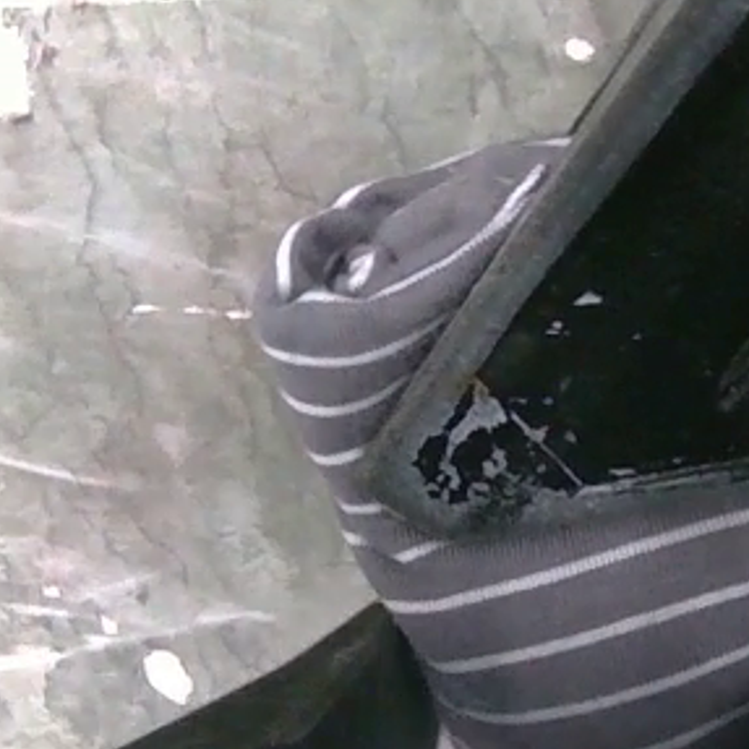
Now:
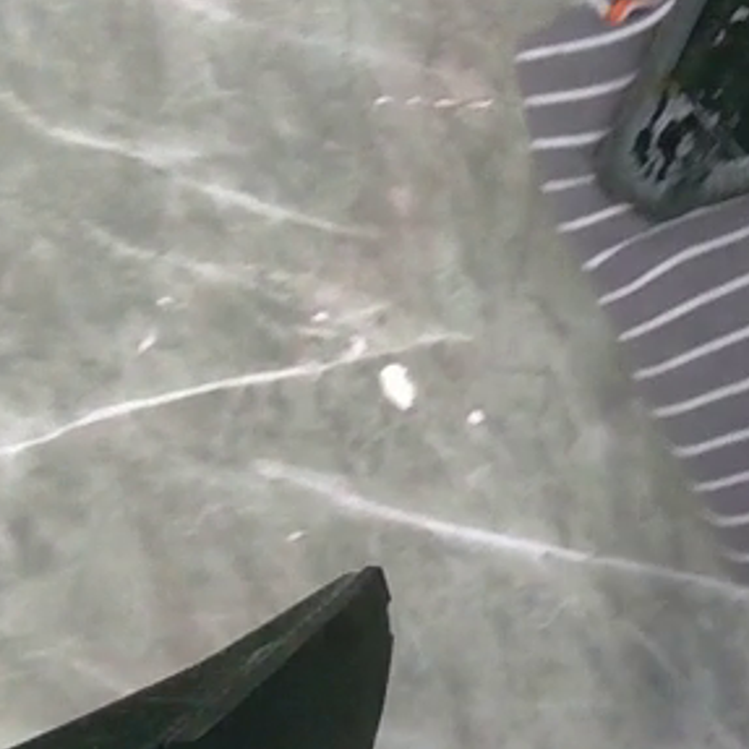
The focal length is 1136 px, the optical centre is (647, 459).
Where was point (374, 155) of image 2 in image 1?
[131, 381]
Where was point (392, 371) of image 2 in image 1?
[161, 660]
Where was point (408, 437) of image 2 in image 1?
hidden
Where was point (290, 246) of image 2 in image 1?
[2, 500]
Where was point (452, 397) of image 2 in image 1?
hidden
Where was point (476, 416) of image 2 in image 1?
hidden
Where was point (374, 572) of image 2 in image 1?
moved
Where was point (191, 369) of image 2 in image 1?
out of view
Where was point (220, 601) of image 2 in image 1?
out of view
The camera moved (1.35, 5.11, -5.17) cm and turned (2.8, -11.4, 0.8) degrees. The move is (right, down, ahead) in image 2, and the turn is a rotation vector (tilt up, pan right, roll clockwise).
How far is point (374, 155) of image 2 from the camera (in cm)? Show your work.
In image 1: (131, 381)
Lens distortion: small
Corrected for the turn = (131, 381) rotated by (-2.8, 11.4, -0.8) degrees = (384, 445)
Disparity in y = 445 − 155 = 290 px
Pixels from centre = 445 − 459 = -14 px
Depth = (focal length × move down − pixels from centre × move ahead) / disparity = (1136 × 5.11 − (-14) × (-5.17)) / 290 = (5804.96 − 72.38) / 290 = 5732.58 / 290 = 19.8 cm
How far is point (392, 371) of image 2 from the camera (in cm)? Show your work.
In image 1: (161, 660)
Lens distortion: small
Corrected for the turn = (161, 660) rotated by (-2.8, 11.4, -0.8) degrees = (410, 709)
Disparity in y = 709 − 371 = 338 px
Pixels from centre = 709 − 459 = 250 px
Depth = (focal length × move down − pixels from centre × move ahead) / disparity = (1136 × 5.11 − 250 × (-5.17)) / 338 = (5804.96 − (-1292.5)) / 338 = 7097.46 / 338 = 21.0 cm
